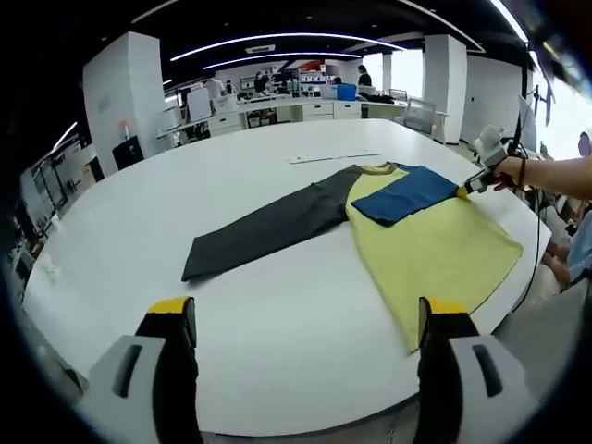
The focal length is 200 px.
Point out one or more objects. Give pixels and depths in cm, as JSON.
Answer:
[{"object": "white table", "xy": [278, 314], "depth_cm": 21.0}, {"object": "thin white strip", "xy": [334, 156], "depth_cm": 57.4}]

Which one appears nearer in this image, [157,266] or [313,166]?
[157,266]

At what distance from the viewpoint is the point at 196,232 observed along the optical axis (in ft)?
1.099

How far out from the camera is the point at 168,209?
0.409m

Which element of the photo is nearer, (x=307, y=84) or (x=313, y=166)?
(x=313, y=166)

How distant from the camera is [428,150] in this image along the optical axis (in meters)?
0.653

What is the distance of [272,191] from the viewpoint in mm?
435

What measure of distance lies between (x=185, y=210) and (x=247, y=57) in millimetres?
7063

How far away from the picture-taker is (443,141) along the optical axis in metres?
3.086

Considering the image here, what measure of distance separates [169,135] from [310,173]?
104.92 inches

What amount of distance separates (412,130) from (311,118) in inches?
63.16

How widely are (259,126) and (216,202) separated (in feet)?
15.394

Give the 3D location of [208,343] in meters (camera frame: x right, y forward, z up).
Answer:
(-0.114, 0.175, -0.150)

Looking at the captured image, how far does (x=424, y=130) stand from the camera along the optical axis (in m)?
2.195

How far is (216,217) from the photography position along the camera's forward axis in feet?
1.206

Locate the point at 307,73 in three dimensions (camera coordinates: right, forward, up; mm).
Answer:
(92, 4983, 4567)

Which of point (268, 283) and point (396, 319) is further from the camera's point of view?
point (268, 283)

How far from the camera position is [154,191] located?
1.651 feet
